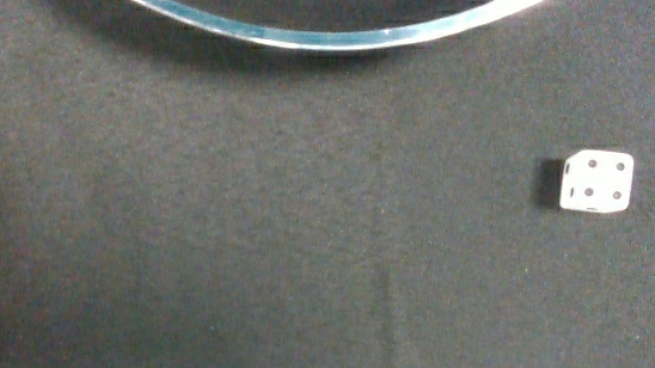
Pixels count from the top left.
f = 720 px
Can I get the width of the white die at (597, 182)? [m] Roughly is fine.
Probably around 0.02 m.
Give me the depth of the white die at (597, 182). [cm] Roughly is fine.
23 cm, roughly.
